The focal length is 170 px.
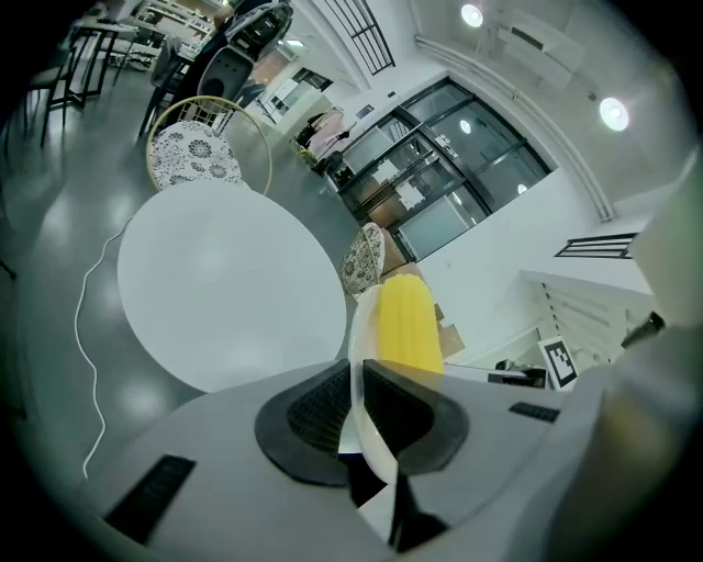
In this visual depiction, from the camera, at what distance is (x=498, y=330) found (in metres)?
2.618

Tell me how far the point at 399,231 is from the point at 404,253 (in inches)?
20.28

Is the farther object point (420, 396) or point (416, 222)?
point (416, 222)

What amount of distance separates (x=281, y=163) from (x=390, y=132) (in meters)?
2.859

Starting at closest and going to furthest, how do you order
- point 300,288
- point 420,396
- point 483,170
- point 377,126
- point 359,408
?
point 420,396, point 359,408, point 300,288, point 483,170, point 377,126

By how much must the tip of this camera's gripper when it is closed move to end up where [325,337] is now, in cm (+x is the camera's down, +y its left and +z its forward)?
(7.3, 6.8, 23.8)

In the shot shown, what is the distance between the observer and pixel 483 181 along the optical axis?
2661 mm

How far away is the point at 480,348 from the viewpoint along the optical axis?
109.76 inches

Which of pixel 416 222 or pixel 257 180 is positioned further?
pixel 416 222

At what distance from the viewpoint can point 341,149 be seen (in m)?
3.585

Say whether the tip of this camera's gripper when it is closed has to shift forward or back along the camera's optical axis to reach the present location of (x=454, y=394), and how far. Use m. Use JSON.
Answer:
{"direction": "back", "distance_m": 0.056}

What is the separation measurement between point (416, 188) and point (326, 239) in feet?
8.342

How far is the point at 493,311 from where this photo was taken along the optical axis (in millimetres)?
2631

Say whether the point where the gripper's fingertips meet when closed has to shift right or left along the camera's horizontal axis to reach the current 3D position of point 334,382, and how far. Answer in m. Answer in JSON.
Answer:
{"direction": "left", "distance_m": 0.019}

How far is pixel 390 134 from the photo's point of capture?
10.888 ft

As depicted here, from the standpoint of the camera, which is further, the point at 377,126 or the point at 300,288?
the point at 377,126

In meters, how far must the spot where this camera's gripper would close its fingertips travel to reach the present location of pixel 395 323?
0.036

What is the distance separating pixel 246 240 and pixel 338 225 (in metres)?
2.705

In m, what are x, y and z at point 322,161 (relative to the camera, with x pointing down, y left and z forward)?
(-2.820, 0.738, 3.450)

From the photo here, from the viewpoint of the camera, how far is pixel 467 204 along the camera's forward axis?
2.924 m

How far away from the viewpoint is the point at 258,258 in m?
0.319

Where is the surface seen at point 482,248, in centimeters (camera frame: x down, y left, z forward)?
(-58.4, -242.2, 263.0)

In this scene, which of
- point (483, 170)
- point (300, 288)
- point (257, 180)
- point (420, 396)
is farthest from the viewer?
point (483, 170)

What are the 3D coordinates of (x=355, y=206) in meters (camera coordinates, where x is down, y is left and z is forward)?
(-1.787, -0.049, 3.874)

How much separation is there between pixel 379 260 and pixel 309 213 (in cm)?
193.6

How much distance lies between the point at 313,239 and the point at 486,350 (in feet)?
12.989

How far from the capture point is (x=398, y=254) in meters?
3.009
